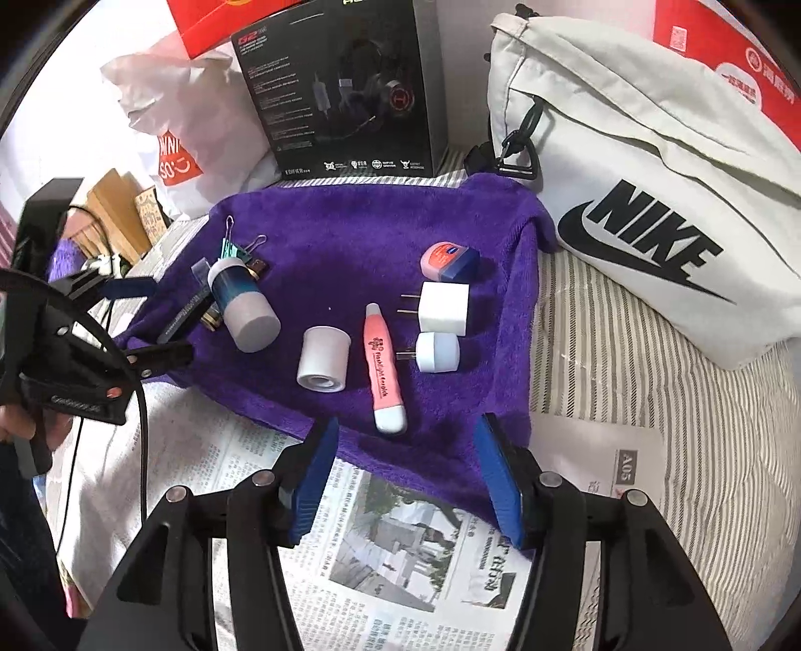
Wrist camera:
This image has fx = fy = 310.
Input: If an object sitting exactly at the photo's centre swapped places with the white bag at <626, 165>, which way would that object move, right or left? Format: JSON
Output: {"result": "right"}
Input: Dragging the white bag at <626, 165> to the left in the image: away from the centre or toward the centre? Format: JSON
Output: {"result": "toward the centre"}
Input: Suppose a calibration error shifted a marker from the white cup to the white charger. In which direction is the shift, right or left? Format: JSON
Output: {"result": "right"}
